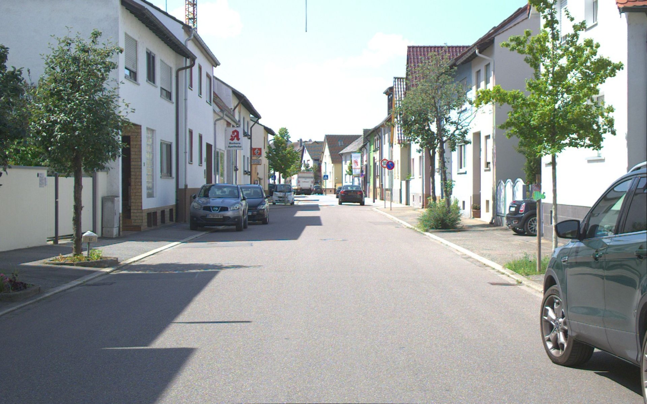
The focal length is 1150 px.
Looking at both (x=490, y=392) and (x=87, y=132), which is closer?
(x=490, y=392)

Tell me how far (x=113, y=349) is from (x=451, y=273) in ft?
34.5

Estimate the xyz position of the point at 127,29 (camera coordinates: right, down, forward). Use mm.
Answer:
(-5424, -4686, 32271)

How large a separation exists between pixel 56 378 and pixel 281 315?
452 centimetres

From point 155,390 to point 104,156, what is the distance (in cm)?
1395

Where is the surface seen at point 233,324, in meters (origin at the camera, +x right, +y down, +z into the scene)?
(-0.97, 1.39, 12.80)

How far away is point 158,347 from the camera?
35.7ft

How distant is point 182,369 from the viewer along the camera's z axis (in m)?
9.61

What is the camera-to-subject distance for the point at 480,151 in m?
48.4

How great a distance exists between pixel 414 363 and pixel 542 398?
69.9 inches

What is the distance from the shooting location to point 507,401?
8.23 meters

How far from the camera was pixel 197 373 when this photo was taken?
9.29 metres

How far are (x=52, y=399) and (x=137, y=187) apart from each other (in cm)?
2891

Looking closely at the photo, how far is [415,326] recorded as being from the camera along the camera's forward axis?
12.6m

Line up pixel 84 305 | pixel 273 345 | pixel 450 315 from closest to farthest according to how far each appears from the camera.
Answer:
pixel 273 345, pixel 450 315, pixel 84 305

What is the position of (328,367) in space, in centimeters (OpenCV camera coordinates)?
(5, 142, 967)

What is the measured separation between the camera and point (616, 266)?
8.44 meters

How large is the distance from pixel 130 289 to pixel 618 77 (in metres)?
9.03

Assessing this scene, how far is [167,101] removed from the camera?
129ft

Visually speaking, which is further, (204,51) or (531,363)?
(204,51)

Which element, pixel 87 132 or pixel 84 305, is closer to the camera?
pixel 84 305

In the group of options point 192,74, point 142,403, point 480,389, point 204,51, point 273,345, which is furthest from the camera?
point 204,51

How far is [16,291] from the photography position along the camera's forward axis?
1554 cm
